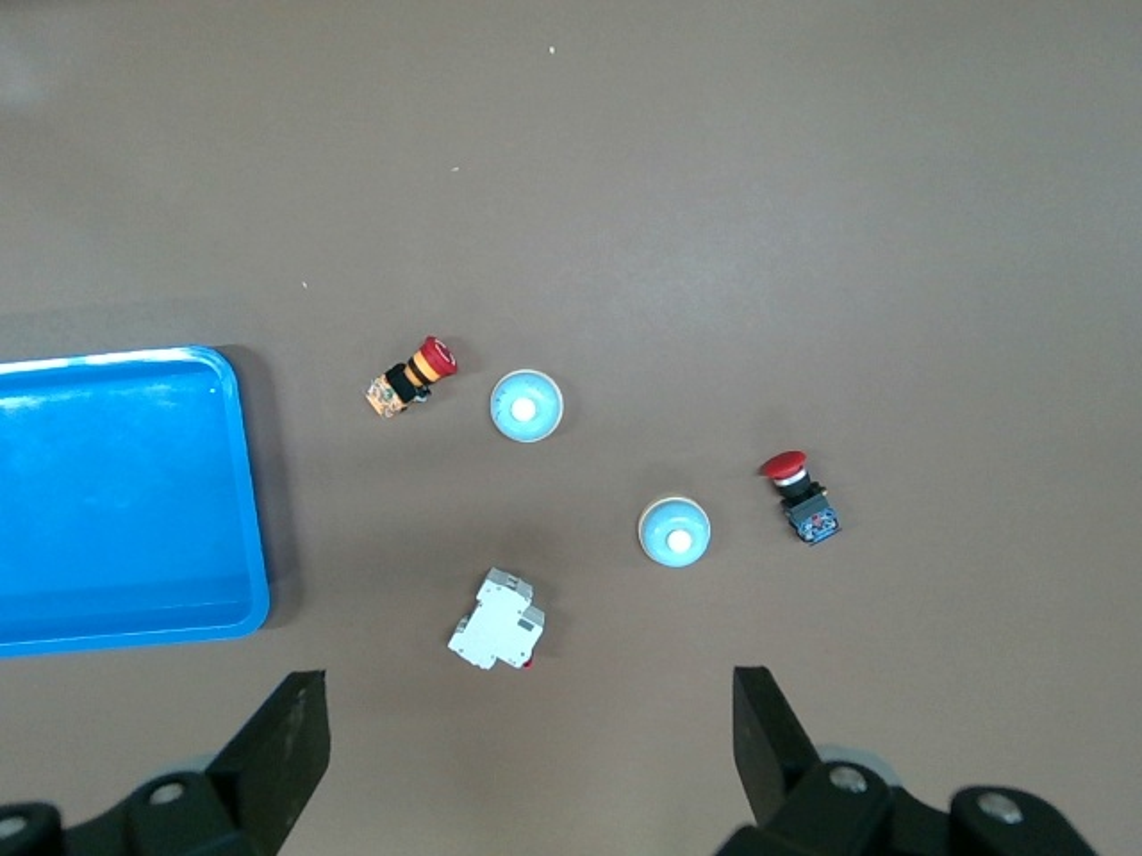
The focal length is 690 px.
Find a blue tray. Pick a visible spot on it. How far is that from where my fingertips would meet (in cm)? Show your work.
Where the fingertips would meet: at (529, 682), depth ≈ 16.4 cm
Blue tray: at (129, 516), depth ≈ 63.4 cm
Ahead = object depth - fingertip depth = 63.4 - 16.4 = 47.0 cm
Right of the fingertips ≈ -40.2 cm
Down from the fingertips ≈ 1.9 cm
Total distance = √(ahead² + right² + down²) = √(47.0² + (-40.2)² + 1.9²) = 61.9 cm
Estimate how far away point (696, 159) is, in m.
0.58
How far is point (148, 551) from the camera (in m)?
0.64
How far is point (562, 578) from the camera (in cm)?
63.4
